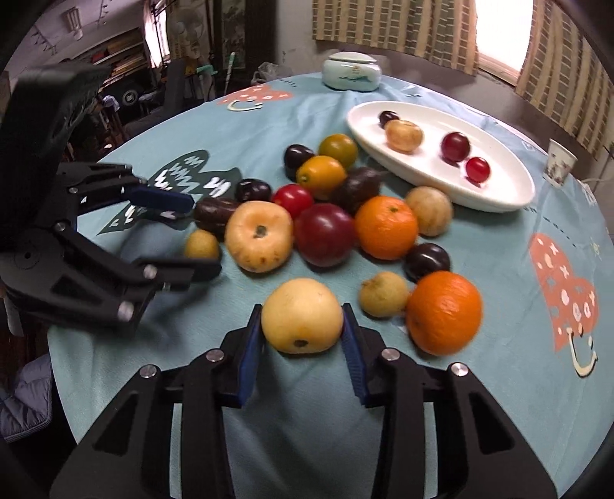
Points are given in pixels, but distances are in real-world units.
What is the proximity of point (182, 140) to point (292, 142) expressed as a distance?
0.171m

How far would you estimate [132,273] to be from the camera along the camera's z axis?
89 millimetres

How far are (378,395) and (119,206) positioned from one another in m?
0.287

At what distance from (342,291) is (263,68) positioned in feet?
4.155

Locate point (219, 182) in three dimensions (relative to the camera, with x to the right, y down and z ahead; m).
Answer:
(-0.082, -0.066, 0.210)

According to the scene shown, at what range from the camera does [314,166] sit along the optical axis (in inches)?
6.88

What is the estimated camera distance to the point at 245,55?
1.127 metres

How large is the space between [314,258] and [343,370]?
6.8 centimetres

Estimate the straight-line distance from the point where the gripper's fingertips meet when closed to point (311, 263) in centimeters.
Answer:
3.4

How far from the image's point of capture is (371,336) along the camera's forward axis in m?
0.090

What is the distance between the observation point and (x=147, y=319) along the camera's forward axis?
12.7cm

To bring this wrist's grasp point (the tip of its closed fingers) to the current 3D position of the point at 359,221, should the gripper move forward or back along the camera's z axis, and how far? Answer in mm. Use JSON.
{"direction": "forward", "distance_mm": 25}

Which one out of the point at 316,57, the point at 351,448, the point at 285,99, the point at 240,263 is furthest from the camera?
the point at 316,57

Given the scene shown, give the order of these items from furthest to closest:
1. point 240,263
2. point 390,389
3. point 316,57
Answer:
point 316,57 > point 240,263 > point 390,389

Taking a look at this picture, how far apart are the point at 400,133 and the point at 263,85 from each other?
0.371 metres

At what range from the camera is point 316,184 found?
0.572 feet

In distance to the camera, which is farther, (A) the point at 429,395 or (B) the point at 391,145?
(B) the point at 391,145

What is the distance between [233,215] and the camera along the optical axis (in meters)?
0.144

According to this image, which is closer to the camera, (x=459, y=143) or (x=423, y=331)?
(x=423, y=331)

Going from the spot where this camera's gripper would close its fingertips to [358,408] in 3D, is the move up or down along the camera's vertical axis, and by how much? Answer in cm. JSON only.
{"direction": "down", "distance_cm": 4.5}

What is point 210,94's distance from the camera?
159.6 cm

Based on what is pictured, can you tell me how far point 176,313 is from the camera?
13.2cm

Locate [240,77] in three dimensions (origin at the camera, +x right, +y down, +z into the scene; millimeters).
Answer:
(-447, -1202, 1270)

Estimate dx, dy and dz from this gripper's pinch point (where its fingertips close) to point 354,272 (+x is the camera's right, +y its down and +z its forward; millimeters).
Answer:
(32, -22, 24)

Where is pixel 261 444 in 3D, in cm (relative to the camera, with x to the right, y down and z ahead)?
(-2.2, 9.8, 8.7)

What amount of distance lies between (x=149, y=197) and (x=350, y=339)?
16.7 centimetres

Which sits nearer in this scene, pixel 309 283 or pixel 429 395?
pixel 429 395
